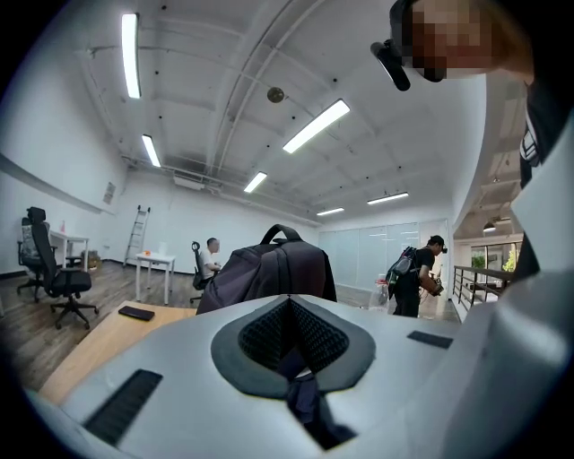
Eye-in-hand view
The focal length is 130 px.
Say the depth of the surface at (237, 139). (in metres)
~2.85 meters
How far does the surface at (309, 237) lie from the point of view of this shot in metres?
~6.37 meters
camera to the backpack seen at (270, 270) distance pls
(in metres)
~0.17 meters
